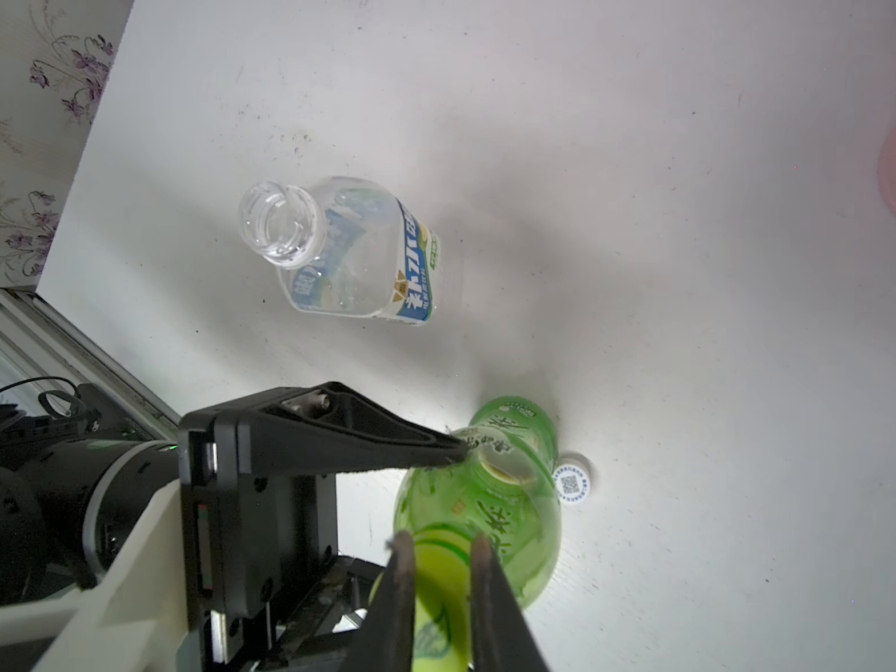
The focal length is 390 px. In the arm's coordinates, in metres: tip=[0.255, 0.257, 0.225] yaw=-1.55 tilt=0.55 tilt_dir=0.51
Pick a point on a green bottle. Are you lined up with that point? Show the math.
Green bottle: pixel (493, 496)
Spot straight below the gripper: (448, 545)
Offset right in the picture ≈ 0.006 m
Offset up in the picture ≈ 0.000 m
Picture right, in the arm's axes = (cos(yaw), sin(yaw)) = (cos(-1.55), sin(-1.55)) = (0.021, -1.000)
Picture up, in the arm's axes = (-sin(yaw), cos(yaw)) = (1.000, 0.021)
Move = offset right × picture right + offset up × picture up = 0.006 × (0.021, -1.000) + 0.000 × (1.000, 0.021) = (0.000, -0.006) m
Target = tip + move = (0.255, 0.257) + (0.000, -0.006) = (0.255, 0.251) m
Distance to move = √(0.000² + (-0.006)²) = 0.006 m
Lined up (within 0.02 m)? 0.006 < 0.02, so yes
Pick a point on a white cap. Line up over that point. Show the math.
White cap: pixel (573, 470)
Spot straight below the gripper: (448, 545)
Offset right in the picture ≈ 0.041 m
Offset up in the picture ≈ -0.037 m (measured in the arm's xy plane; from this camera angle, the point appears above the landing spot)
Picture right, in the arm's axes = (cos(yaw), sin(yaw)) = (cos(-1.55), sin(-1.55)) = (0.021, -1.000)
Picture up, in the arm's axes = (-sin(yaw), cos(yaw)) = (1.000, 0.021)
Move = offset right × picture right + offset up × picture up = 0.041 × (0.021, -1.000) + (-0.037) × (1.000, 0.021) = (-0.036, -0.042) m
Target = tip + move = (0.255, 0.257) + (-0.036, -0.042) = (0.219, 0.215) m
Distance to move = √((-0.036)² + (-0.042)²) = 0.055 m
Already lined up (within 0.02 m)? 0.055 ≥ 0.02, so no
